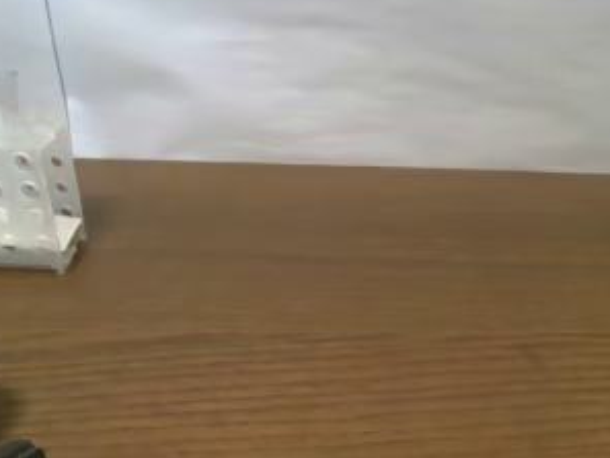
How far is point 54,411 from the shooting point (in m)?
0.35

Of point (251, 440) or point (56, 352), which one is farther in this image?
point (56, 352)

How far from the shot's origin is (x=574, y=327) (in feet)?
1.38

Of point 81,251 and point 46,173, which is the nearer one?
point 46,173

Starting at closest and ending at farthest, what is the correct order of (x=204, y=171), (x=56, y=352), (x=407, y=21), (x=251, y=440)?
(x=251, y=440), (x=56, y=352), (x=407, y=21), (x=204, y=171)

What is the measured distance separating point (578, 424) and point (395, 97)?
353mm

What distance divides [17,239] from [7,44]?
0.681ft

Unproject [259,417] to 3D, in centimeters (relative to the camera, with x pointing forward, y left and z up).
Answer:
(34.9, 2.3, -9.9)

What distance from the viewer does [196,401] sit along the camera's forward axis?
360mm

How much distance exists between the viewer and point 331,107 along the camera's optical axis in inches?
24.22

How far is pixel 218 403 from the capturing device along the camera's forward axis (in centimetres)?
35.9

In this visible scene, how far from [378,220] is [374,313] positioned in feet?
0.43

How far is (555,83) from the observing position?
1.959 ft

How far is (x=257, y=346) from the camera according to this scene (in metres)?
0.40

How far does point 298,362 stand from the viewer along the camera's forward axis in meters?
0.39

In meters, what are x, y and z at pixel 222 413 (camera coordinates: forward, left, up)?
(0.352, 0.042, -0.097)

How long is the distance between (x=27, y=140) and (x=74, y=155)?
195 mm

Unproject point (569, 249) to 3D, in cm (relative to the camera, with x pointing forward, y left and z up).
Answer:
(50.9, -20.8, -1.6)

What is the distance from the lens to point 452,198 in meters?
0.59

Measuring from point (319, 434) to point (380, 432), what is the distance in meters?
0.03

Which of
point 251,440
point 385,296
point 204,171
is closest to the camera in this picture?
point 251,440

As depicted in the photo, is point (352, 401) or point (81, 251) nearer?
point (352, 401)

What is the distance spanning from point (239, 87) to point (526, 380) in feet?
1.20
